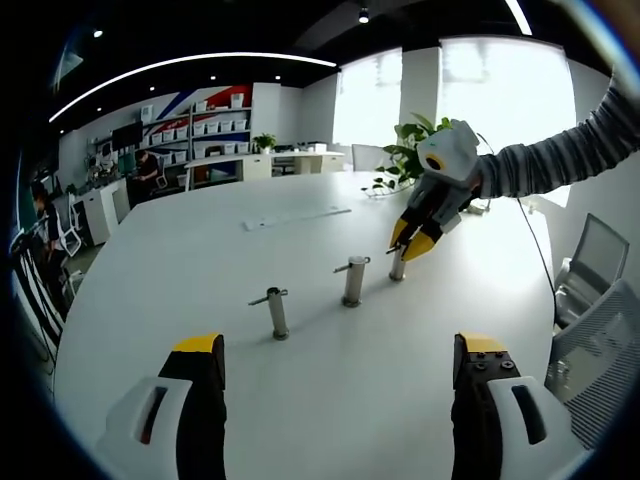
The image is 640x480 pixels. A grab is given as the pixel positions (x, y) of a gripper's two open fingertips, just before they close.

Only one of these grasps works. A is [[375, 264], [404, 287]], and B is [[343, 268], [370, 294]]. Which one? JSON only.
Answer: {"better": "B", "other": "misses"}

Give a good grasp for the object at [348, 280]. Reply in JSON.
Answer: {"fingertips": [[343, 274], [362, 290]]}

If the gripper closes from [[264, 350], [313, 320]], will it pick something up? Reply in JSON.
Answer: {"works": false, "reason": "misses"}

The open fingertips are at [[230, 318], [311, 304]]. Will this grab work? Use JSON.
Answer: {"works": true}

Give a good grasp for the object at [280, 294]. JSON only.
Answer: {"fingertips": [[247, 327], [294, 303]]}

